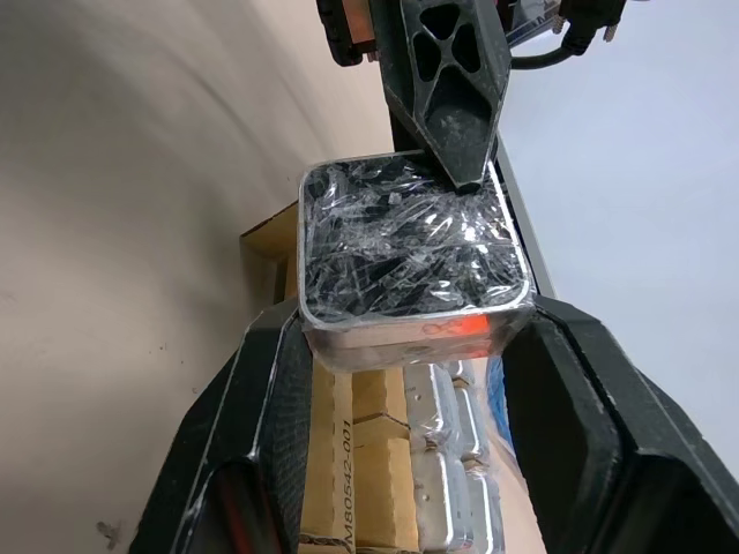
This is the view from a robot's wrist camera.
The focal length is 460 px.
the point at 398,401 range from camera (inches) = 8.2
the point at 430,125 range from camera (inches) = 3.6
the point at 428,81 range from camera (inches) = 3.6
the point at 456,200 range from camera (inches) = 3.6
